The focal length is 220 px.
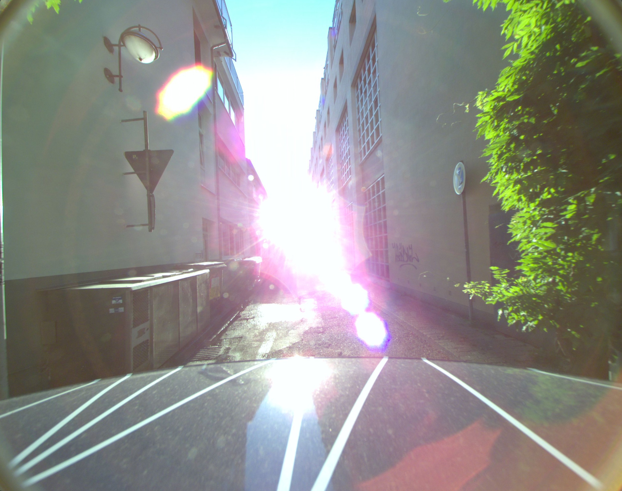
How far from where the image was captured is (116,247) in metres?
3.56

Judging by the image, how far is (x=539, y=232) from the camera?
1814 millimetres

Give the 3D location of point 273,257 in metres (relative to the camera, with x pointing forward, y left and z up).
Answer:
(25.85, 4.57, -1.11)

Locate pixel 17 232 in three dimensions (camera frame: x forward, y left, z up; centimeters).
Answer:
(228, 308, 16)

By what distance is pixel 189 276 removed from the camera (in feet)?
16.0

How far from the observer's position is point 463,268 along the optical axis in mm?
4372

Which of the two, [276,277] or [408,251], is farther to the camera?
[276,277]

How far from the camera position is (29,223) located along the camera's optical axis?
7.96ft

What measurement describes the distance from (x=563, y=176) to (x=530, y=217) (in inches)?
25.3

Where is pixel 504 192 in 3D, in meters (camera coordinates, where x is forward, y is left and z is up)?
(2.03, -1.78, 0.51)

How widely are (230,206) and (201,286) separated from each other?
6.03m

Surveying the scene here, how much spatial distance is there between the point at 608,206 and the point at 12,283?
4873 mm

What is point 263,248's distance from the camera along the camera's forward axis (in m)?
17.9

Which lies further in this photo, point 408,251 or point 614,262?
point 408,251

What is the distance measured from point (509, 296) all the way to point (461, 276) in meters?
2.60

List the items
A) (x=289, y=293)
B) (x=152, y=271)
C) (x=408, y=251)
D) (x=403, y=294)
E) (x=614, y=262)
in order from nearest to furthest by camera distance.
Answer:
(x=614, y=262)
(x=152, y=271)
(x=408, y=251)
(x=403, y=294)
(x=289, y=293)

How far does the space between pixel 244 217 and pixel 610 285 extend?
1239 cm

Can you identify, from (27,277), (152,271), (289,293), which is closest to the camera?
(27,277)

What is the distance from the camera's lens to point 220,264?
7935mm

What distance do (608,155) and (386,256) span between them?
25.6ft

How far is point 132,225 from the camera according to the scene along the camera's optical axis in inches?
155

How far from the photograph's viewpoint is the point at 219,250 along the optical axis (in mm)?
7981

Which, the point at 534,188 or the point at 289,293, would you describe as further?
the point at 289,293
